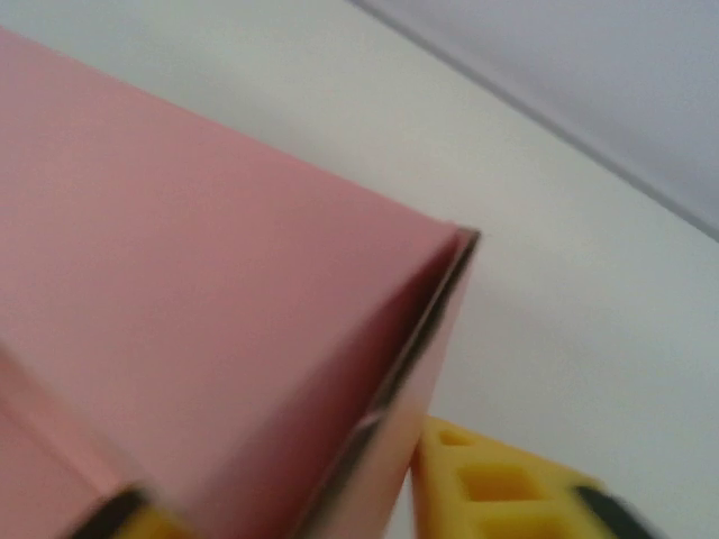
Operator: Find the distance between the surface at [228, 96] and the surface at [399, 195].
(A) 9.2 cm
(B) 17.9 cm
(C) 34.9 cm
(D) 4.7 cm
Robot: (B) 17.9 cm
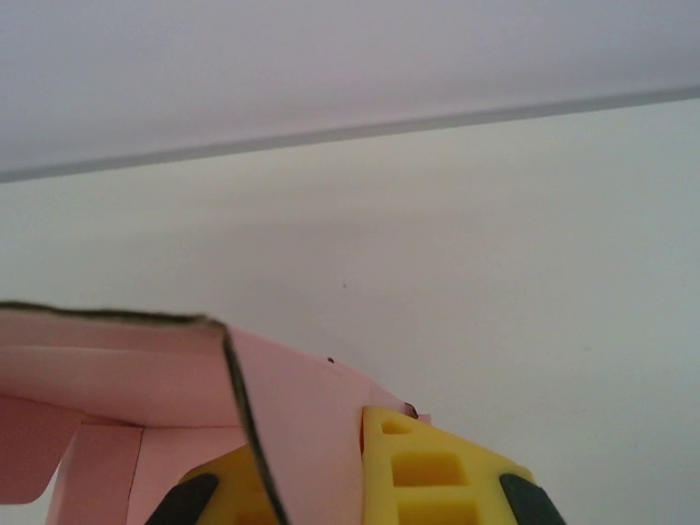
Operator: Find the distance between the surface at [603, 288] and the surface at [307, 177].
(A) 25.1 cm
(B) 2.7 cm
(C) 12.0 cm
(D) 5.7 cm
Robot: (A) 25.1 cm
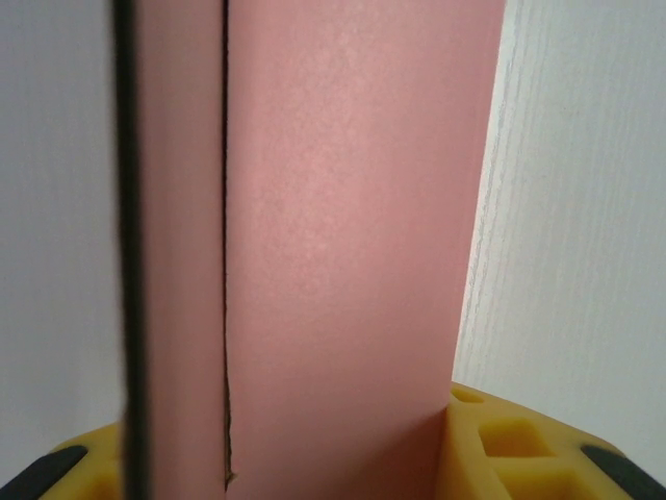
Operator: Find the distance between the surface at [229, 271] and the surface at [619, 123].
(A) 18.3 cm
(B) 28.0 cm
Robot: (A) 18.3 cm
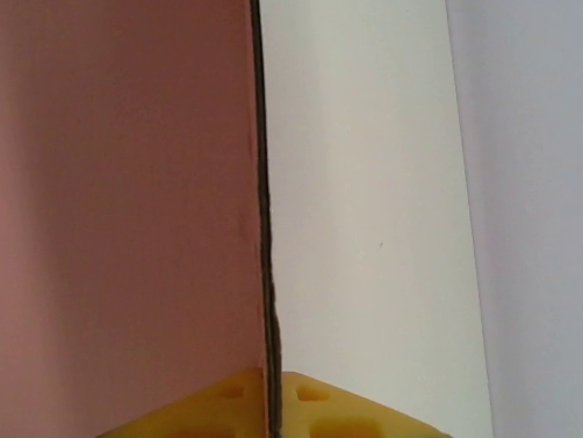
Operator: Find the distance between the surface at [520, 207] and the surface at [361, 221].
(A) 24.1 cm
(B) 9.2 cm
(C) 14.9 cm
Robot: (A) 24.1 cm
